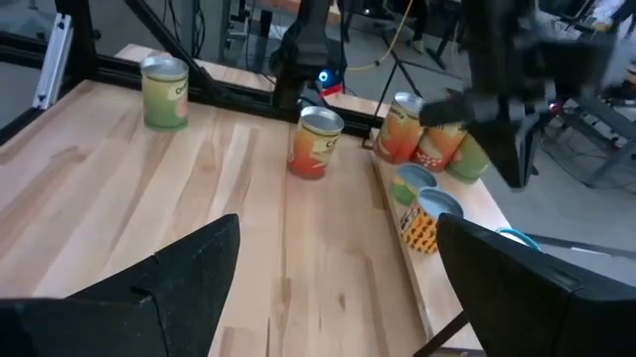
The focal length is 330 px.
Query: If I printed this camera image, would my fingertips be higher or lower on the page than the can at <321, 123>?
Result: lower
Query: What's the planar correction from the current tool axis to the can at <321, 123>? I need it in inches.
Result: left 0.1, down 1.5
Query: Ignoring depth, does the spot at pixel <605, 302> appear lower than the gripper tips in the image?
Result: yes
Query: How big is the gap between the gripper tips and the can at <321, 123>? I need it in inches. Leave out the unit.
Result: 15.1
